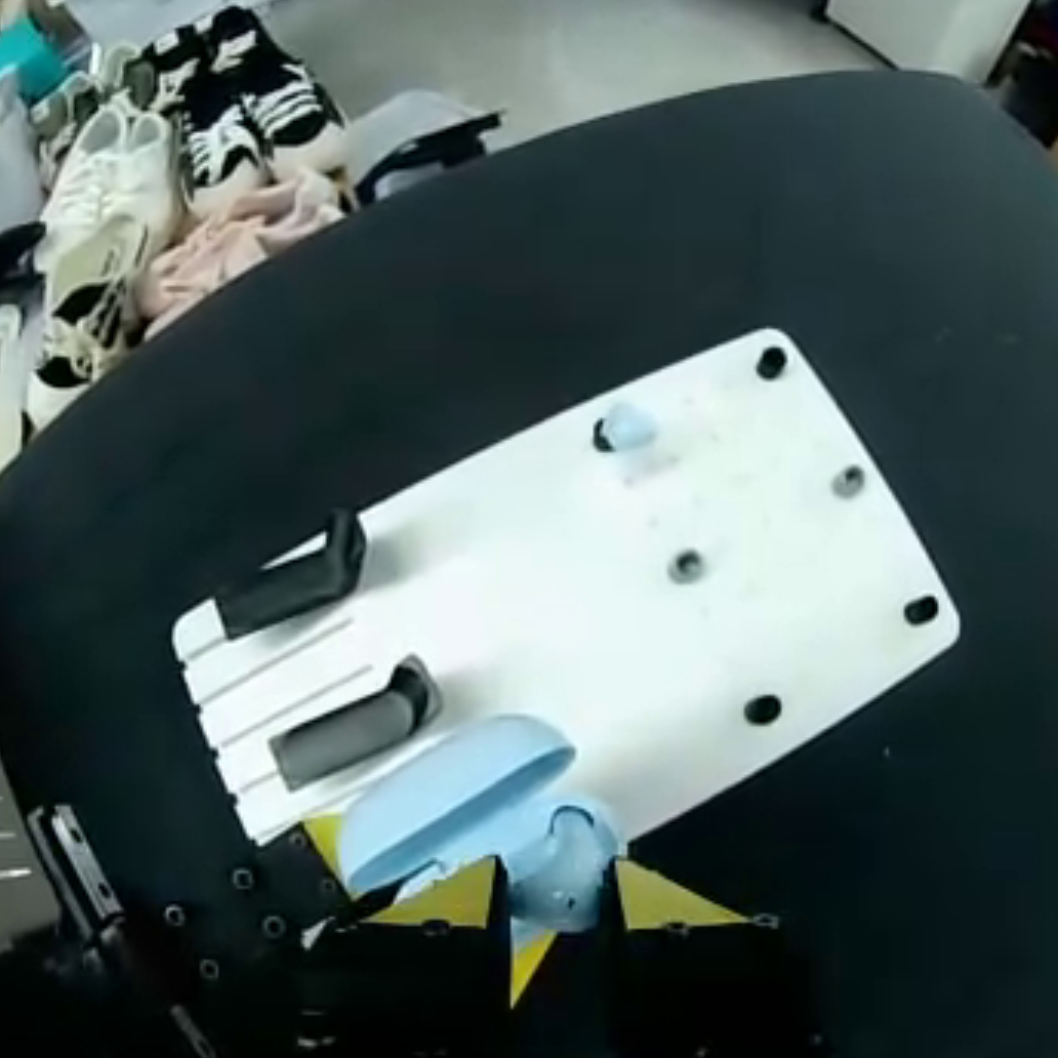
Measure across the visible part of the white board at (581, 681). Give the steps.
Actual size ~ 15.8 cm
Edge pixels: (464, 462), (658, 825)
Size in the image = sqrt((658 - 464)**2 + (825 - 462)**2) = 412 px
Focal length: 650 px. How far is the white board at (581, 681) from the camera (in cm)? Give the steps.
Distance from the camera = focal length * actual size / size in the image = 650 * 15.8 / 412 = 24.9 cm
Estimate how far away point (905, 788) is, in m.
0.23
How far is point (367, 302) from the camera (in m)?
0.28
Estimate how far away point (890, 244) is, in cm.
28.0
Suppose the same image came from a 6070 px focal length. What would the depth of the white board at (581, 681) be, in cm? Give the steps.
Distance from the camera = focal length * actual size / size in the image = 6070 * 15.8 / 412 = 232.8 cm
